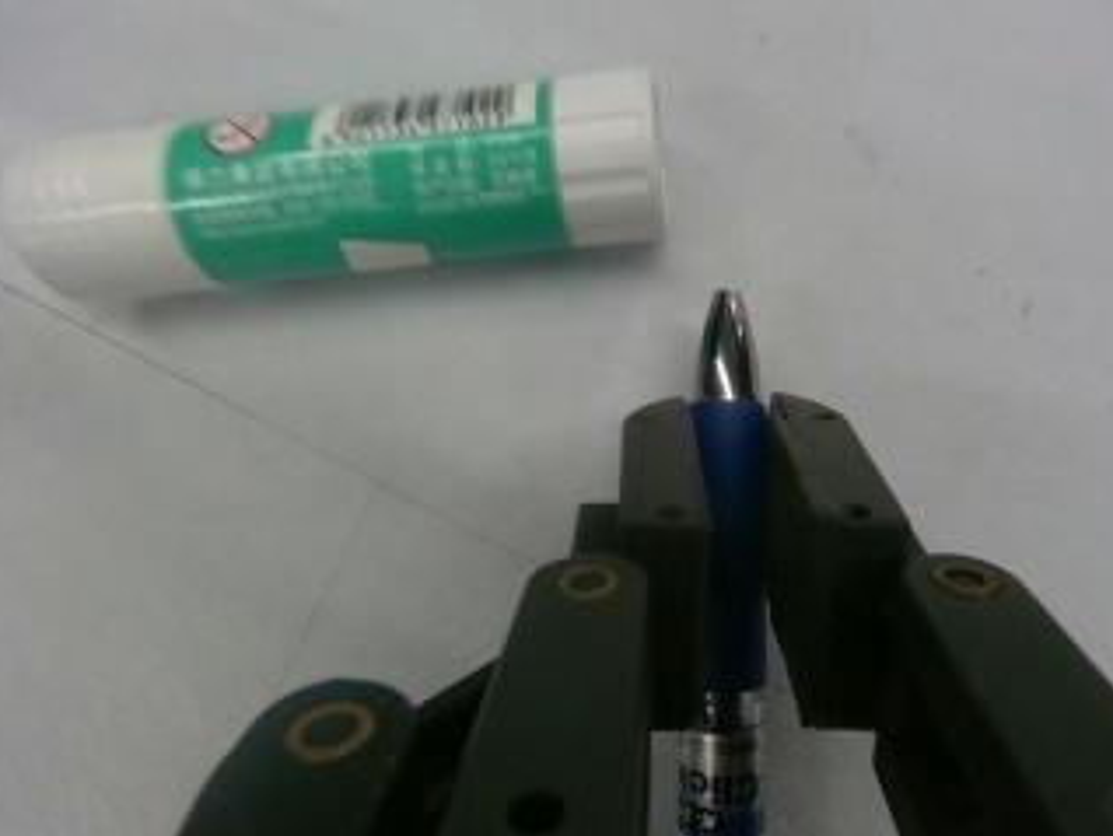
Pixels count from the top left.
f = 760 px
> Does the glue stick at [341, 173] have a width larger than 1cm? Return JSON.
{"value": true}
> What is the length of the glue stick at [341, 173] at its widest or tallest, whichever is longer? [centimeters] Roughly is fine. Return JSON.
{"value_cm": 10}
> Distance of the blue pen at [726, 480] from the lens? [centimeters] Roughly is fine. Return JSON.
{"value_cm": 9}
